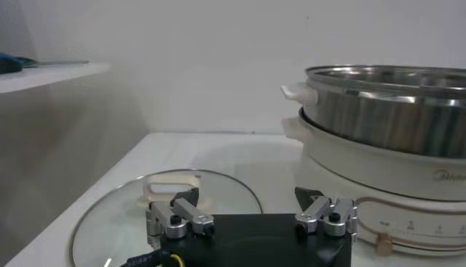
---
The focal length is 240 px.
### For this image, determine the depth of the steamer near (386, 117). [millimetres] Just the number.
260

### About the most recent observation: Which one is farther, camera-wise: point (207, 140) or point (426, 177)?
point (207, 140)

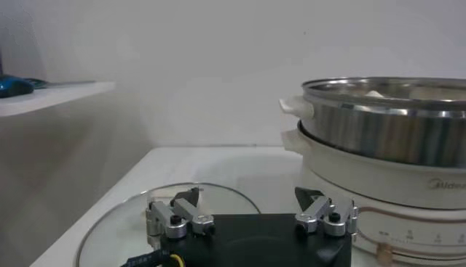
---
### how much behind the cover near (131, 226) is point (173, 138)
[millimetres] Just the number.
354

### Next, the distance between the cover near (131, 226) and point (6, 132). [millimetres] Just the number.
709

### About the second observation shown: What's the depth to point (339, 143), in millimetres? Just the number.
311

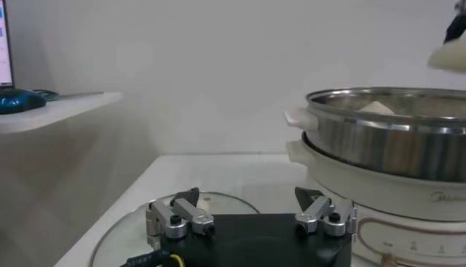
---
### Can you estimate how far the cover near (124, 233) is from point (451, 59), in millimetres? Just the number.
590

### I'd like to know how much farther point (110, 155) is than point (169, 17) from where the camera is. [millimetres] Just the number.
150

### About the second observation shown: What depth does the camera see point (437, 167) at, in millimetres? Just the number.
252

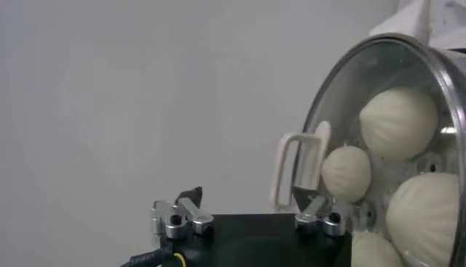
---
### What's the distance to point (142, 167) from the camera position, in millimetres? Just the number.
556

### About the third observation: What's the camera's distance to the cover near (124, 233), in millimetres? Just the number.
423

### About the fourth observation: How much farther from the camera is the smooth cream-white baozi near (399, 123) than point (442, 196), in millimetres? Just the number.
63

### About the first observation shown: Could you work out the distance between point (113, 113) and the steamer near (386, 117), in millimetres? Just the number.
728

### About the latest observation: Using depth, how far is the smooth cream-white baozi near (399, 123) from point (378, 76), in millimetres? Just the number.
71

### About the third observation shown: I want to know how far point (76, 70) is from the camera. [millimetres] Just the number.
717

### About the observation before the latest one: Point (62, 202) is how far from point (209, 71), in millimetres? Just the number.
737

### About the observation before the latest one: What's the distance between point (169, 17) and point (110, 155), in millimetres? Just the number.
483

